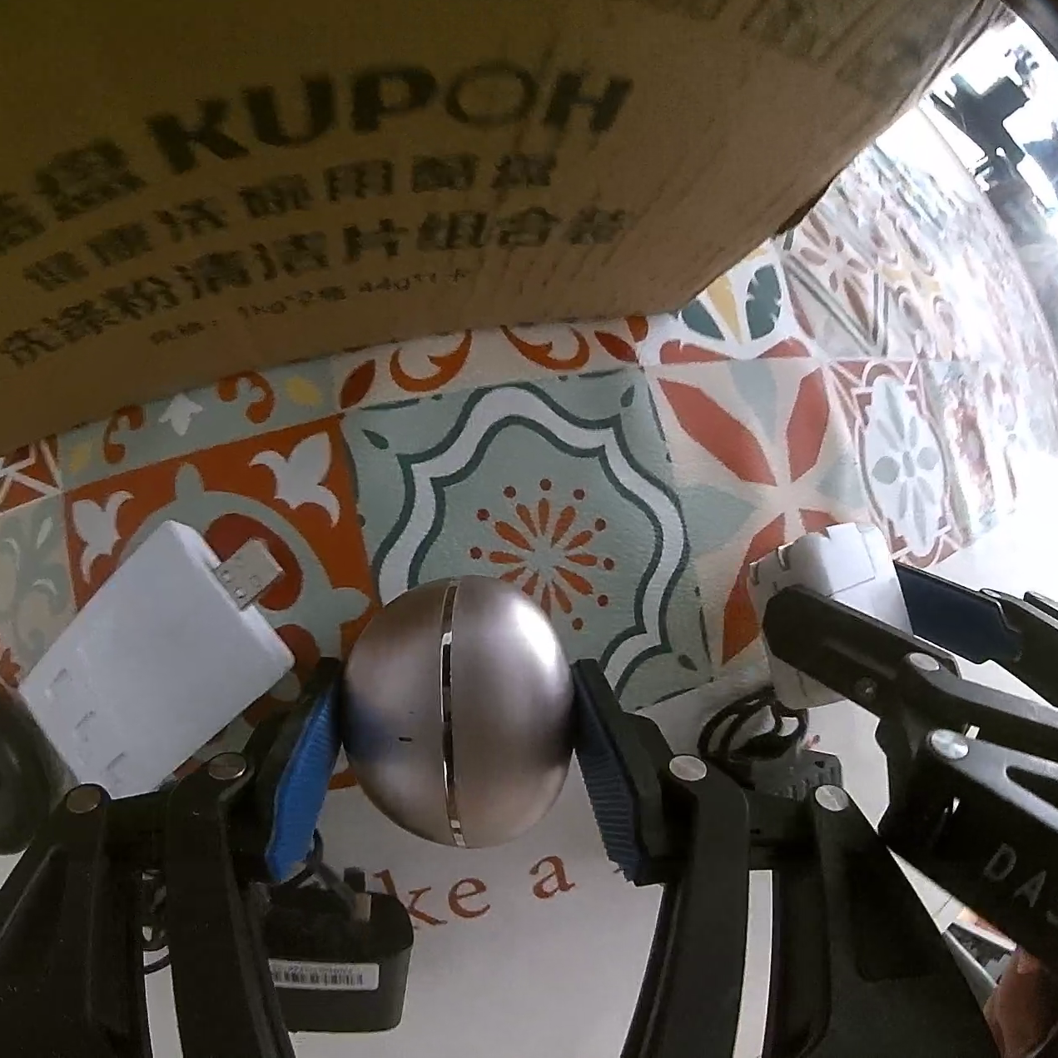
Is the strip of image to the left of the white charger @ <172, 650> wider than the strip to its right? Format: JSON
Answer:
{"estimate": "no"}
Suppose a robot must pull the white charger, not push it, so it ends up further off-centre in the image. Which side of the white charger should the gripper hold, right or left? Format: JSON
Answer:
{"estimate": "left"}
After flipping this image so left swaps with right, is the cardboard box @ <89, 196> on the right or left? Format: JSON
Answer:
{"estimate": "right"}
